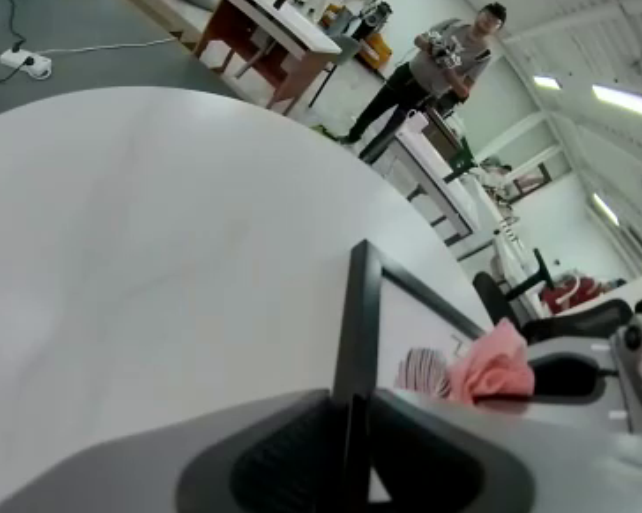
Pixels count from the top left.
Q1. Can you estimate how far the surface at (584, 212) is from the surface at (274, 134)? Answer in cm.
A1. I get 731.7 cm.

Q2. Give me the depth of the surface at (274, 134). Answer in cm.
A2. I'd estimate 18.9 cm.

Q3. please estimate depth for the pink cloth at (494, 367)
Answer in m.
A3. Maybe 0.141 m.

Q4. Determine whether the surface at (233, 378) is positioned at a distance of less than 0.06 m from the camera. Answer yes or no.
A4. No

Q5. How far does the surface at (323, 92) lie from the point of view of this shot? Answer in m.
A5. It's 2.891 m away.

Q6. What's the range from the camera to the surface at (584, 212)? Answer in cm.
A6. I'd say 435.5 cm.

